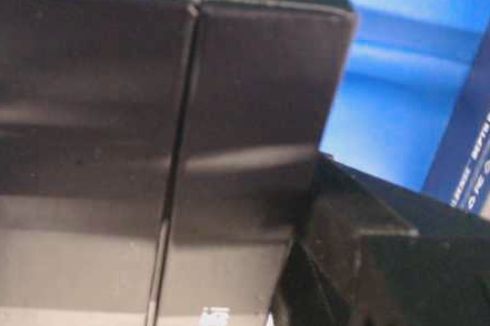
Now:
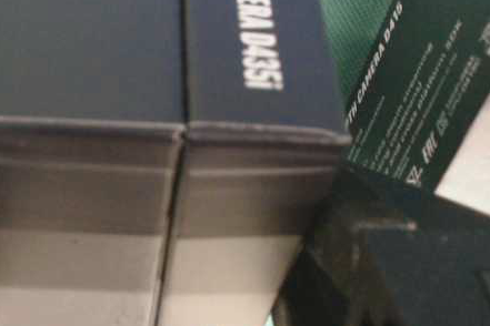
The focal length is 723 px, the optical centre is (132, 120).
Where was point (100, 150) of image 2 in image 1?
moved
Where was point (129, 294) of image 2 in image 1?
out of view
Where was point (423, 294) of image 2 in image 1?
on the gripper
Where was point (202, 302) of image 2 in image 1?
out of view
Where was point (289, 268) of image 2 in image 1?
on the gripper
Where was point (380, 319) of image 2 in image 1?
on the gripper
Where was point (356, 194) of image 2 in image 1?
on the gripper
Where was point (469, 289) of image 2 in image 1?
on the gripper
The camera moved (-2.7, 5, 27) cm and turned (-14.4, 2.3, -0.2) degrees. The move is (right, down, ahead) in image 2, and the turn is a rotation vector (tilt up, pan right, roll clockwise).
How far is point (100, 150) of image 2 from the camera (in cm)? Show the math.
Same point in image 1: it moved, so can't triangulate
Estimated depth ≈ 9.3 cm
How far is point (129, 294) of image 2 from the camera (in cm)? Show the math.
Same point in image 1: out of view, so can't triangulate
Estimated depth ≈ 11.9 cm
